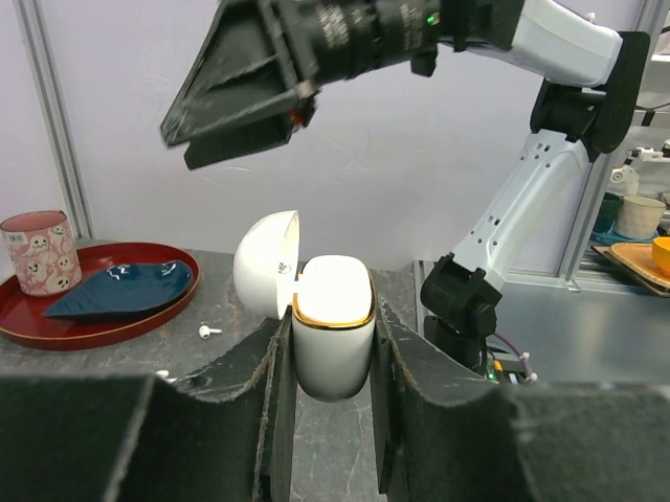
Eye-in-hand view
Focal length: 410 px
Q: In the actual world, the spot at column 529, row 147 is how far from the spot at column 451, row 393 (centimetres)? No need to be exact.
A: It comes to 48 centimetres.
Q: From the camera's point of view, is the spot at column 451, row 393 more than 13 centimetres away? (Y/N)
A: N
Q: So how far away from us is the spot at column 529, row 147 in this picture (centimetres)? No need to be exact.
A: About 48 centimetres.
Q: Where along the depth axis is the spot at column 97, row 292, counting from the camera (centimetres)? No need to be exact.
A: It's roughly 63 centimetres from the lens.
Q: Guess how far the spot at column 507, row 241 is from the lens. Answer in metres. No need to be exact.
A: The depth is 0.47 metres.
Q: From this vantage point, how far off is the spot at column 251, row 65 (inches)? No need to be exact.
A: The depth is 9 inches.
